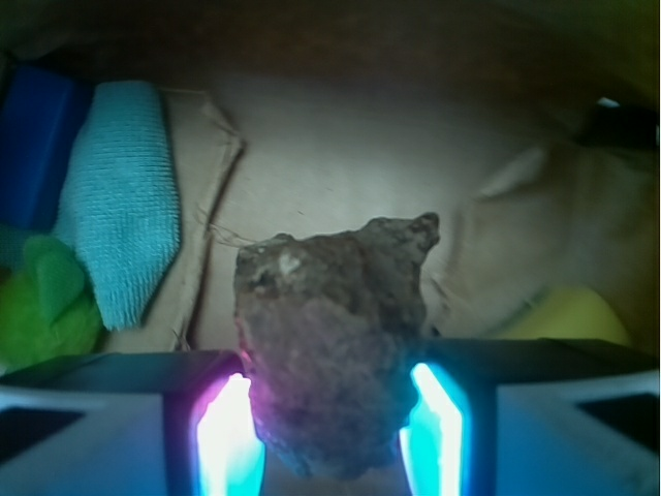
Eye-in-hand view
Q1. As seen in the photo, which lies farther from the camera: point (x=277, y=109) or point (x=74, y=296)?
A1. point (x=277, y=109)

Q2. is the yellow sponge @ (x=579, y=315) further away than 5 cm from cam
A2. yes

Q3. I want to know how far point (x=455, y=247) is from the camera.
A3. 13.8 cm

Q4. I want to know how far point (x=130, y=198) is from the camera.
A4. 12.5 cm

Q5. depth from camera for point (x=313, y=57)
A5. 12.9 cm

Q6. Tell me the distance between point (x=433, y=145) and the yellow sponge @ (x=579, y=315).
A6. 8.4 cm

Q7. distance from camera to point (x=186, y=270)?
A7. 14.0 cm

